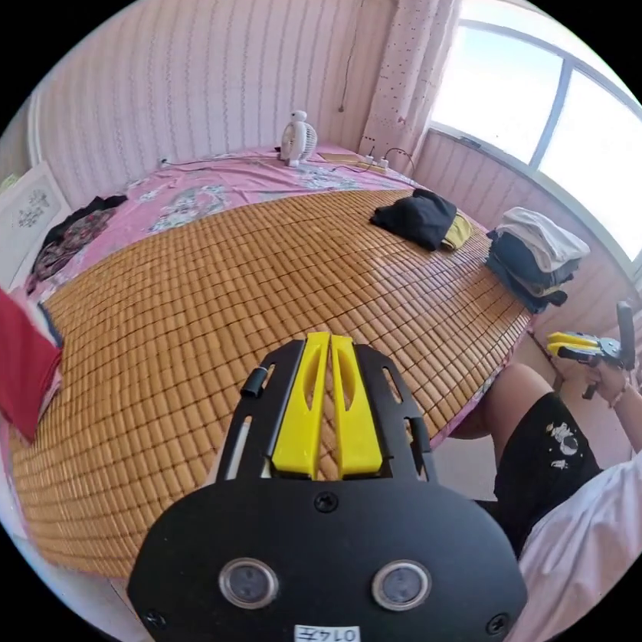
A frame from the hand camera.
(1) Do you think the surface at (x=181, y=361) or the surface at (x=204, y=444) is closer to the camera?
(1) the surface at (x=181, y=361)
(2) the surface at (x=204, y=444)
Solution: (2)
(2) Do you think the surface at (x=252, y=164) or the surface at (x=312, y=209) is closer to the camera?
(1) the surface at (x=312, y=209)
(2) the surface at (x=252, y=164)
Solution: (1)
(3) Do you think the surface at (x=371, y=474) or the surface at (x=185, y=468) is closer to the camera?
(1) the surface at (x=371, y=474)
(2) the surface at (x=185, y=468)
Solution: (1)
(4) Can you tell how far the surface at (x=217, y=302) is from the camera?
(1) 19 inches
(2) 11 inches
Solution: (1)
